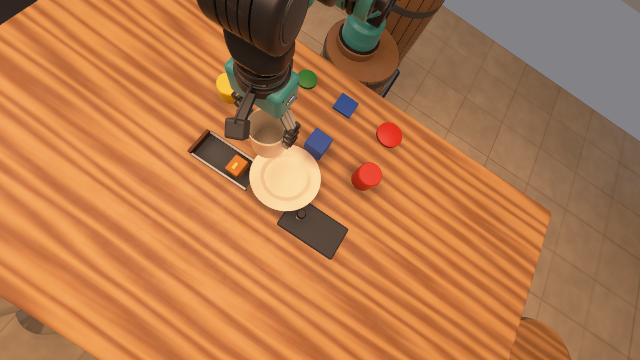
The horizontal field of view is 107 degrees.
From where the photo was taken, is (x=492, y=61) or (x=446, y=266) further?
(x=492, y=61)

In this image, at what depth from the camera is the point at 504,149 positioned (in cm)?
205.0

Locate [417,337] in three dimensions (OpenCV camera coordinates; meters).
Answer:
(0.264, 0.426, 0.645)

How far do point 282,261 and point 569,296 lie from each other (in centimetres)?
243.4

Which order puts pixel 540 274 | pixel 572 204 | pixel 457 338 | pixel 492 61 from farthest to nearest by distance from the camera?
pixel 492 61 > pixel 572 204 > pixel 540 274 > pixel 457 338

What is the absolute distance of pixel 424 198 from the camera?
2.451 feet

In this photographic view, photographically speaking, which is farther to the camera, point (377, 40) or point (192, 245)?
point (377, 40)

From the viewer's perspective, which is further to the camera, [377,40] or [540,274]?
[540,274]

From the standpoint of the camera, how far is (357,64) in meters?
1.082

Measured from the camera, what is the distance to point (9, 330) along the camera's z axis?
3.990 ft

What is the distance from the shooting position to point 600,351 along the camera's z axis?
1764 mm

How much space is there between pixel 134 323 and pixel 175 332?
92 mm

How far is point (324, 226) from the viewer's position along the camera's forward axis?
0.663 metres

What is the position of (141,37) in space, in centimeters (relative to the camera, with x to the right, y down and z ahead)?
(-53.0, -42.3, 70.8)

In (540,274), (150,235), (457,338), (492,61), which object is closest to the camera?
(150,235)

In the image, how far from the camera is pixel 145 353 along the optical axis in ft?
1.752

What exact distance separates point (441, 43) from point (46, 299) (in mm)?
2860

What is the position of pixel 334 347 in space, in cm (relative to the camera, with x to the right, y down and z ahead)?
(3.7, 42.4, 60.4)

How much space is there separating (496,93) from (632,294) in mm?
1964

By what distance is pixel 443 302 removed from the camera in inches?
26.77

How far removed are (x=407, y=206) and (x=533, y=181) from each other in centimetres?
201.5

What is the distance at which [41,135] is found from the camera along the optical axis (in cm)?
60.0

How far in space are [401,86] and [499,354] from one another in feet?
6.119
